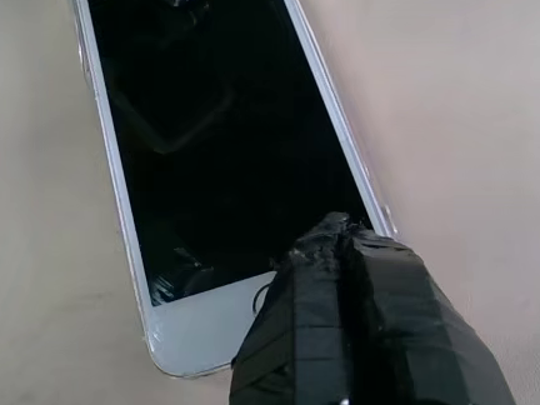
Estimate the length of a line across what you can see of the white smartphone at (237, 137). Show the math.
Actual size ≈ 5.5 cm
Edges: (111, 167), (343, 113)
Size in pixels = √((343 - 111)² + (167 - 113)²) = 238 px
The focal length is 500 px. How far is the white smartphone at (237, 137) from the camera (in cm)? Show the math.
Distance = focal length × actual size / size in pixels = 500 × 5.5 / 238 = 11.6 cm
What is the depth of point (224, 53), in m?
0.120
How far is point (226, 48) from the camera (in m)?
0.120
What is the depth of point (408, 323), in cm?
6.2
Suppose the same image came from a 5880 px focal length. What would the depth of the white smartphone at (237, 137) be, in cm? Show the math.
Distance = focal length × actual size / size in pixels = 5880 × 5.5 / 238 = 135.9 cm
